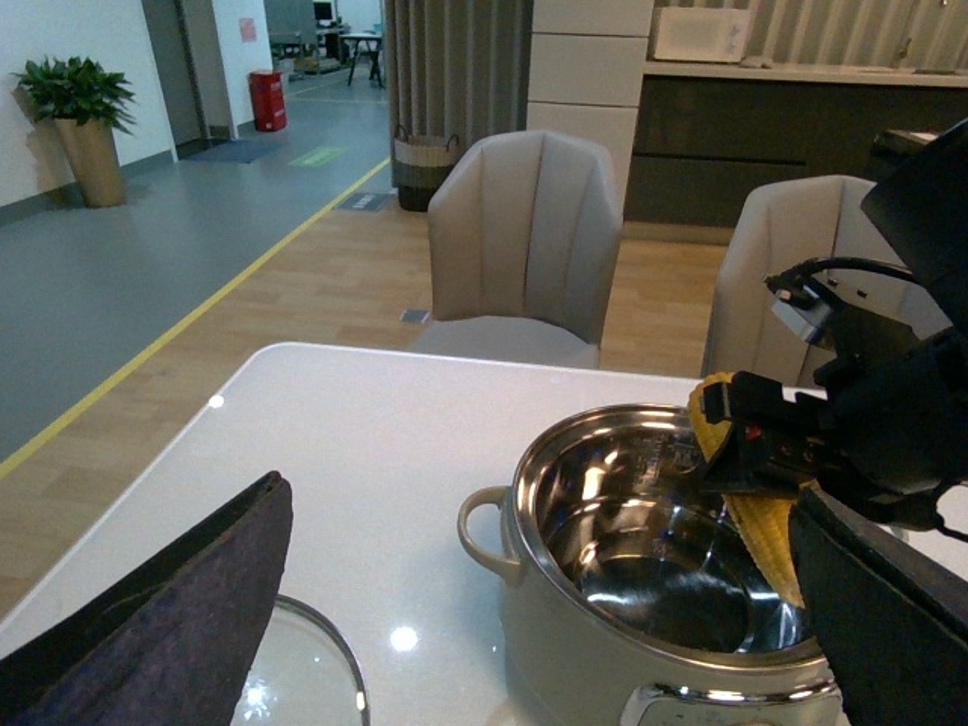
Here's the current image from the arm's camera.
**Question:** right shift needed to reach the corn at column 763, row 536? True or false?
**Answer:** true

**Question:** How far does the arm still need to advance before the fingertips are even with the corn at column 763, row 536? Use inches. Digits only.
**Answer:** 5.4

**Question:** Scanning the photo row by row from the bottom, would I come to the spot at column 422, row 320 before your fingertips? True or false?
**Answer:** false

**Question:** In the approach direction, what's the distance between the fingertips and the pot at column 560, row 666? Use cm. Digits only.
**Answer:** 14.9

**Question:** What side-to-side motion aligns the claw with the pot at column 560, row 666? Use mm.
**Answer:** 38 right

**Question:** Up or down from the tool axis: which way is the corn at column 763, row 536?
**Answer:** down

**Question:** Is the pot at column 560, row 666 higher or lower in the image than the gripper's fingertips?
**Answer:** lower

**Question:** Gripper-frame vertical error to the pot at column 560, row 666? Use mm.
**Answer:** 267 down

